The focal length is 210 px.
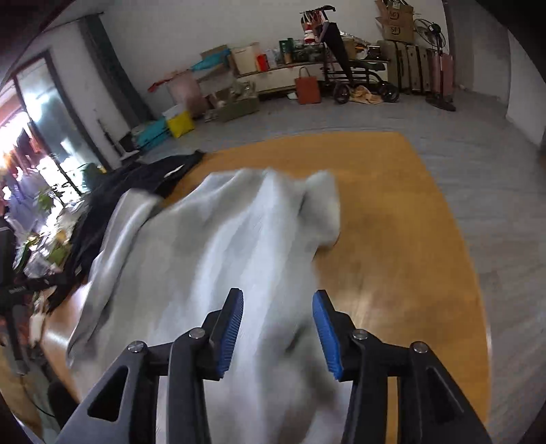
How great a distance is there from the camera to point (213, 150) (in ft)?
4.995

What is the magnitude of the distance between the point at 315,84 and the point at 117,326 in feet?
7.371

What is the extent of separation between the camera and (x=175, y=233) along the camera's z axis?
0.253 m

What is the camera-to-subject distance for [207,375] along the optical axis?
2.44 inches

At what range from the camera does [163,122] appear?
213.9 centimetres

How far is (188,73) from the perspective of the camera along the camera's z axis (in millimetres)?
1764

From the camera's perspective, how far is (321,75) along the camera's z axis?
5.356 ft

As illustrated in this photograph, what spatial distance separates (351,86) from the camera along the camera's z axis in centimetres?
160.6

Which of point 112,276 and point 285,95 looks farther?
point 285,95

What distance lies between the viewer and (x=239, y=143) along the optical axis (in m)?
1.471

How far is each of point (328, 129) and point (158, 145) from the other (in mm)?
2145

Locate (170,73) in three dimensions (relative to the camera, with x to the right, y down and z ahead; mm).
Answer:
(-1387, -2164, 1849)

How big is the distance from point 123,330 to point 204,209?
200mm

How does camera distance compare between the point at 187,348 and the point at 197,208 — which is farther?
the point at 197,208

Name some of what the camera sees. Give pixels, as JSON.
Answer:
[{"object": "sweater", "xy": [204, 259]}]

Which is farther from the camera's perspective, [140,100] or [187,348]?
[140,100]

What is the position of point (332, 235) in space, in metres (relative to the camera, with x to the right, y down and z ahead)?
(0.065, -0.002, 0.229)

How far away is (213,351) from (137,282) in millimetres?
222
